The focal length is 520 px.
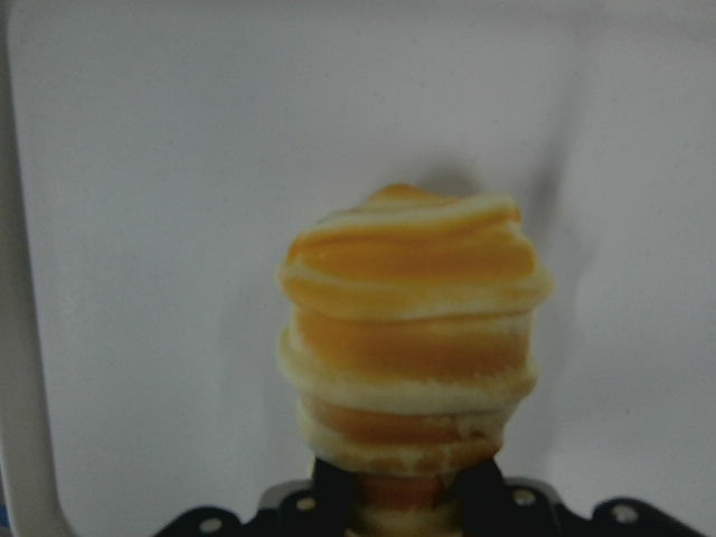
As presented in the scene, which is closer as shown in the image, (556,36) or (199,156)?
(556,36)

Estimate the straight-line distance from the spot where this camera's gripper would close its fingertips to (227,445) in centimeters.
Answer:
5.8

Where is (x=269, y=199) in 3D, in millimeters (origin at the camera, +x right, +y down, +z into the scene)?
(-26, -19, 147)

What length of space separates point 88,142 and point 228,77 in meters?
0.046

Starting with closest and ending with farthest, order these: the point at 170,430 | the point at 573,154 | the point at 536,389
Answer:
the point at 573,154 < the point at 536,389 < the point at 170,430

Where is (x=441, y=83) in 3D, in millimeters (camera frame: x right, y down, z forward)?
(21, -47, 132)

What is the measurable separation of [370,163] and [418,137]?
0.57 inches

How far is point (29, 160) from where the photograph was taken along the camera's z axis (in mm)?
152

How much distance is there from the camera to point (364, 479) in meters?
0.119

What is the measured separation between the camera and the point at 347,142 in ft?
0.458

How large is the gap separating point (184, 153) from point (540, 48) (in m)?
0.098

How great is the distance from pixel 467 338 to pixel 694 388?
83mm

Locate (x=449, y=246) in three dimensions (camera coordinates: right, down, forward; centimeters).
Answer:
(1.9, -0.5, 11.4)

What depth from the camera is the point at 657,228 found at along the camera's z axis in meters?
0.136

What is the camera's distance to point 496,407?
0.117 metres

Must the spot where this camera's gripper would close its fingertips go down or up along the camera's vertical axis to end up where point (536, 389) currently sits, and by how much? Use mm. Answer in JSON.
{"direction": "up", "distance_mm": 22}

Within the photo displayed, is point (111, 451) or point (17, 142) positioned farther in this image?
point (111, 451)

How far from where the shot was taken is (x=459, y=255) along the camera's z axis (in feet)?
0.373

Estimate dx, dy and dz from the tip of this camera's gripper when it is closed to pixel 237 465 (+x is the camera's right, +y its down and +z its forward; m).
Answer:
(-0.053, 0.009, 0.017)

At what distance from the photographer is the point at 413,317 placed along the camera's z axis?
0.111 m

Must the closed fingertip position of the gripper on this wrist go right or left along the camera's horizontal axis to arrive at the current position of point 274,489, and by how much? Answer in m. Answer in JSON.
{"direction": "left", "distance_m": 0.032}

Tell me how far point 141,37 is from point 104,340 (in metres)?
0.093

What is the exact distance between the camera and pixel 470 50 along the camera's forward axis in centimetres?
12.9

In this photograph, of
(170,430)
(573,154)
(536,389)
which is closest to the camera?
(573,154)

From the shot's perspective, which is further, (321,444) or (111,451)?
(111,451)

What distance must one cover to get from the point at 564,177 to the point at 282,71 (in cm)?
7.8

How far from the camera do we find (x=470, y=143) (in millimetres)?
136
